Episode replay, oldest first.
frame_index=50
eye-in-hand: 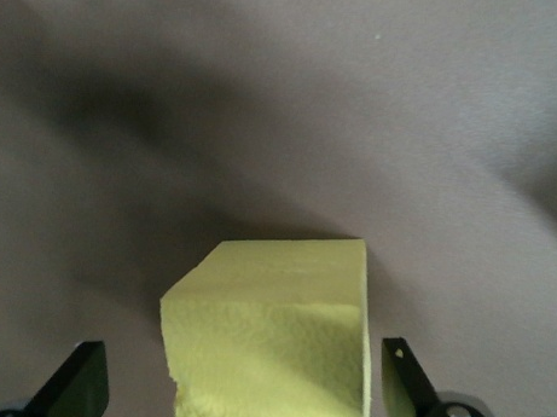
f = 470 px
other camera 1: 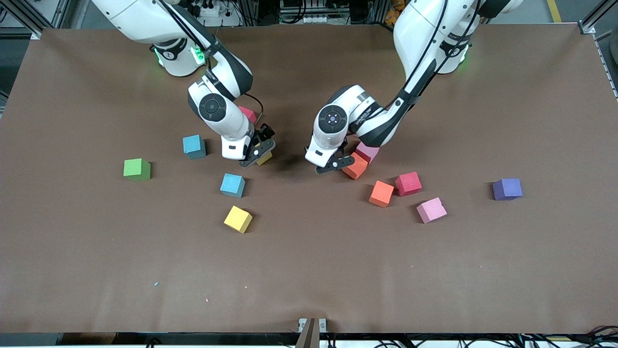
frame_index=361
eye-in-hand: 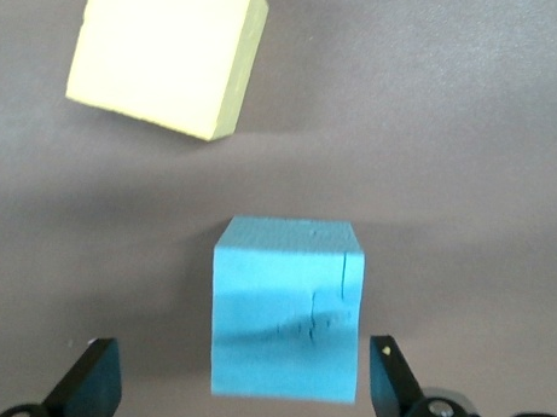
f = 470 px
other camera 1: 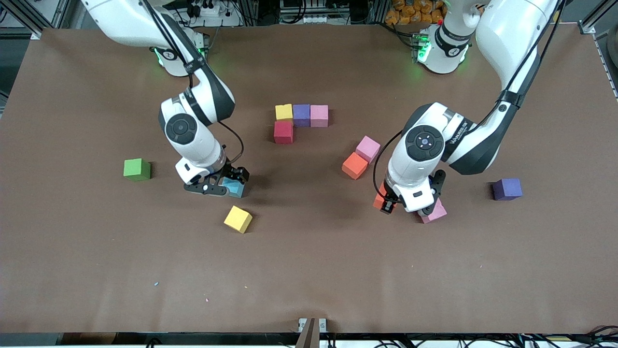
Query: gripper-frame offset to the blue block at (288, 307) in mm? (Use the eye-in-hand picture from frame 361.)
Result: Head 16 millimeters right, 6 millimeters up and 20 millimeters forward.
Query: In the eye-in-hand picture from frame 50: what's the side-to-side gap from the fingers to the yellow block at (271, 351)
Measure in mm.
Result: Maybe 9 millimeters right.
